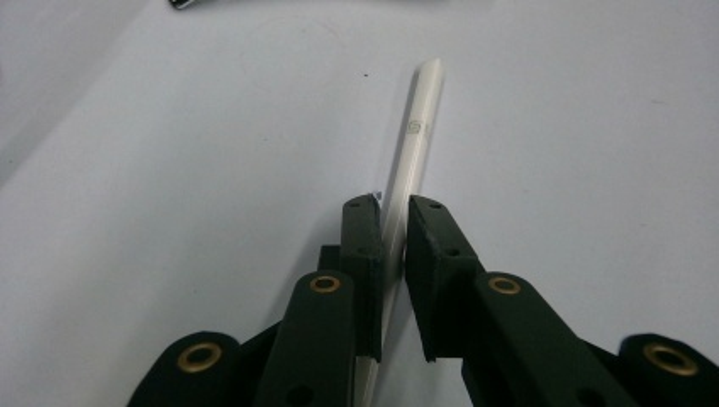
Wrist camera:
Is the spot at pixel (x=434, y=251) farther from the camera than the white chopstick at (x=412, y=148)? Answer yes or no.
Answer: No.
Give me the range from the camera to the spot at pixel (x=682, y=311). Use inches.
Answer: Approximately 4.5 in.
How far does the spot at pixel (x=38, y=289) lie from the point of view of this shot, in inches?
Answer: Approximately 4.0 in.
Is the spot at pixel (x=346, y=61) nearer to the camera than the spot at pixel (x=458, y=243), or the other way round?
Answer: The spot at pixel (x=458, y=243).
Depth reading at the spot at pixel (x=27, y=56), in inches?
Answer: Approximately 5.1 in.
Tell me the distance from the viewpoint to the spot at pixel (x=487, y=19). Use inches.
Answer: Approximately 6.1 in.
